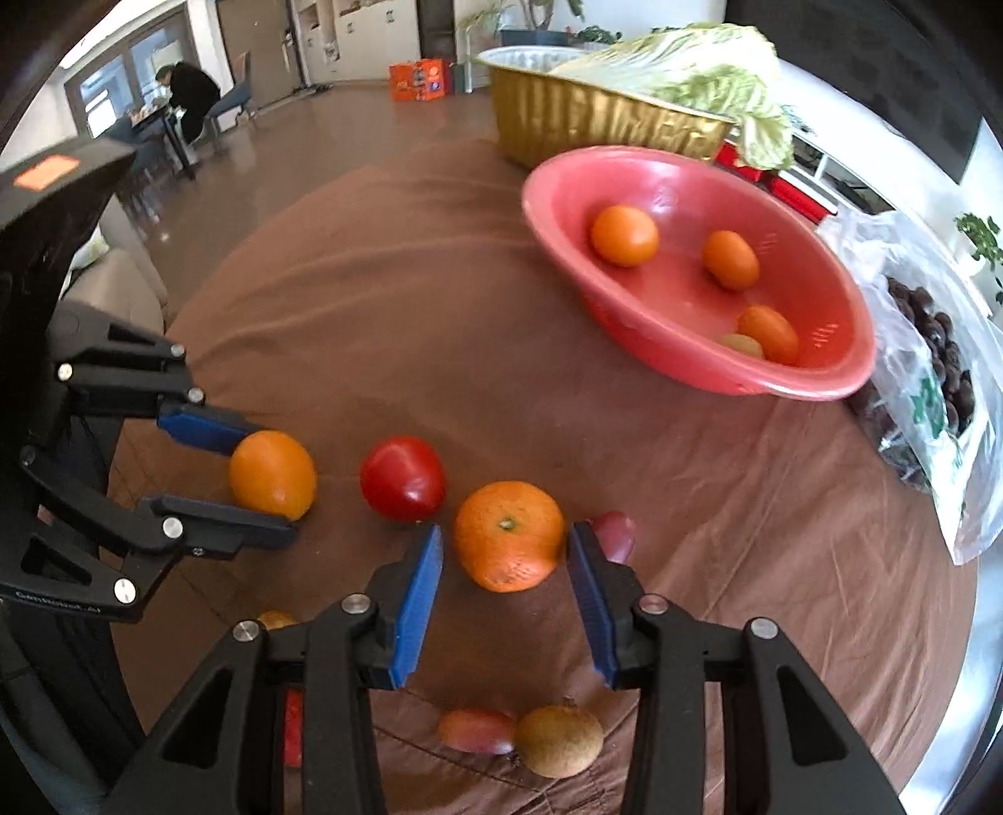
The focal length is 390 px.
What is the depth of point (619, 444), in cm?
15.5
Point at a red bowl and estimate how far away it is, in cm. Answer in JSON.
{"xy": [694, 318], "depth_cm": 18.9}
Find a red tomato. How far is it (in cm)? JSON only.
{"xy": [402, 479], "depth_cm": 12.1}
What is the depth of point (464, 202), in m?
0.244
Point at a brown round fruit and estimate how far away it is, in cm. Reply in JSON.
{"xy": [558, 742], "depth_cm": 8.5}
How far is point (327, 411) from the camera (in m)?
0.163
